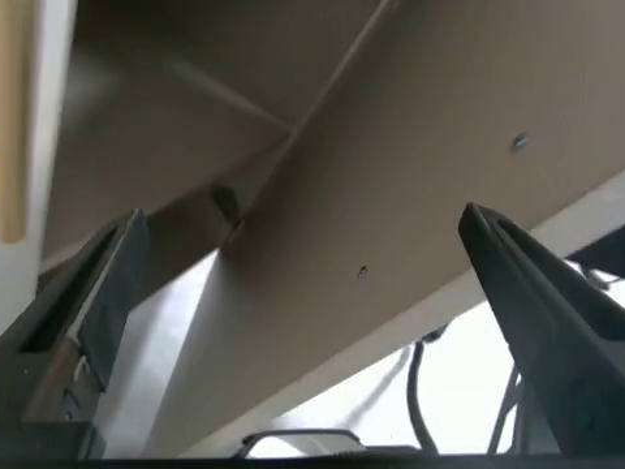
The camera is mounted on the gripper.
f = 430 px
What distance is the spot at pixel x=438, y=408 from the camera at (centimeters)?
100.7cm

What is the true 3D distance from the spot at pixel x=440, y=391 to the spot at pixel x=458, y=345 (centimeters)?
13.2cm

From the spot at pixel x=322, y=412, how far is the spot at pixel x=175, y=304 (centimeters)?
36.9cm

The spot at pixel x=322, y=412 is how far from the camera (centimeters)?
85.0cm

